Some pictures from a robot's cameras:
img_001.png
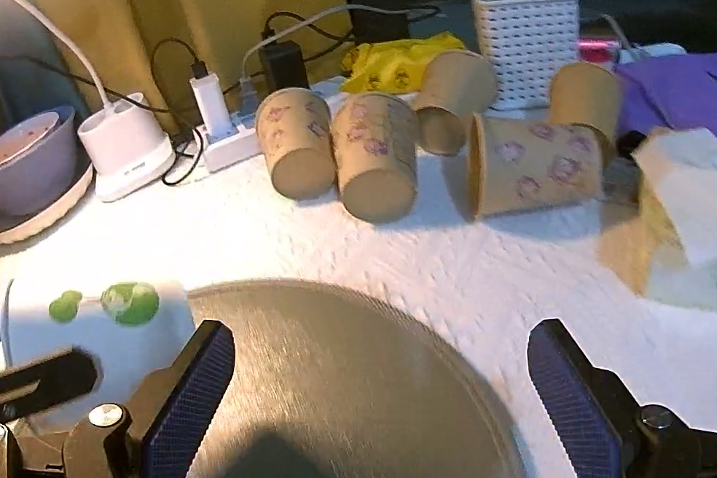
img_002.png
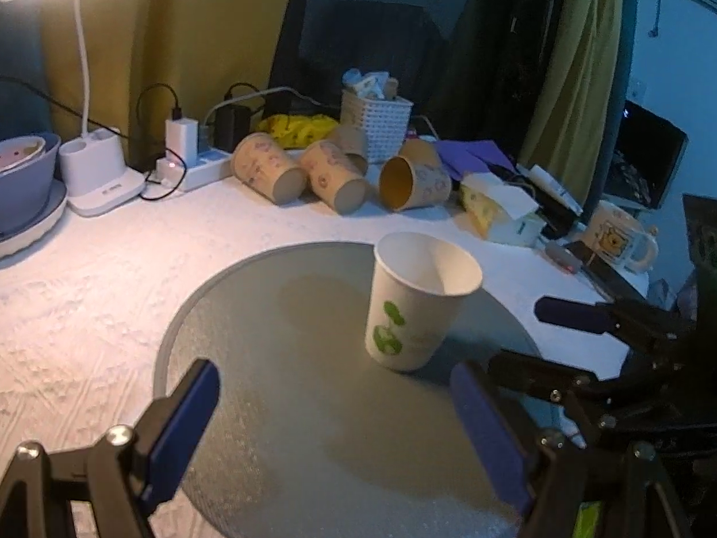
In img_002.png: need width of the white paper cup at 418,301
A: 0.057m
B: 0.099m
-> A
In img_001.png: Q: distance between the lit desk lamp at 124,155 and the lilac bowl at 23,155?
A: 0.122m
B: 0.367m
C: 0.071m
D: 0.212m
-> A
